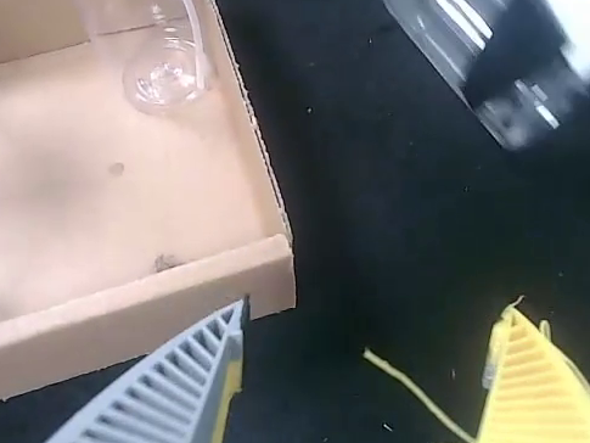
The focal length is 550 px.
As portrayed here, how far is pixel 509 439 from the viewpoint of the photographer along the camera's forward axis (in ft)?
0.29

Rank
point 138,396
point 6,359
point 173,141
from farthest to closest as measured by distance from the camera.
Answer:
point 173,141 → point 6,359 → point 138,396

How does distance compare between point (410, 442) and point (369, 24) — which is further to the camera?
point (369, 24)

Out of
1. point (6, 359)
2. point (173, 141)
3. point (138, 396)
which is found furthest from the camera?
point (173, 141)

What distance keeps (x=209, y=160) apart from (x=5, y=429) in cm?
12.0

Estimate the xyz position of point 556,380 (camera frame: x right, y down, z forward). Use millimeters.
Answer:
(47, 28, 99)

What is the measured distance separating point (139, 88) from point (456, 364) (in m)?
0.17

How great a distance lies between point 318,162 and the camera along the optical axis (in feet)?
0.73

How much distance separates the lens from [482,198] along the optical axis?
212 millimetres

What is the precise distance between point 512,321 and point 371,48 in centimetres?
15.8

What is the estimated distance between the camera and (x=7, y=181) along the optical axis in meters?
0.23

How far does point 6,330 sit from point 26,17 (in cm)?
14.8

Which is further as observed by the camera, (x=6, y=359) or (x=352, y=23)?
(x=352, y=23)

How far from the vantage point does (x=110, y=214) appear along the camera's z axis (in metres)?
0.22

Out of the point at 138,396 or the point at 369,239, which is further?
the point at 369,239

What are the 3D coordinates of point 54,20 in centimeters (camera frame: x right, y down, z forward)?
(-10.4, -8.7, 24.1)

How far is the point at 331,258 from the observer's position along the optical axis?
0.675ft

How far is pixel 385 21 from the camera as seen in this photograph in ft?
0.81

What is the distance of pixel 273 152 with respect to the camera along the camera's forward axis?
8.94 inches

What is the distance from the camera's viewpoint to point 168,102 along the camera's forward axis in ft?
0.79

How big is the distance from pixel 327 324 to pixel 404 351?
0.092 feet

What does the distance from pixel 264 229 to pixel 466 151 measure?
3.41 inches

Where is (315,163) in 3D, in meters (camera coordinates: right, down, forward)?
(0.008, -0.023, 0.222)
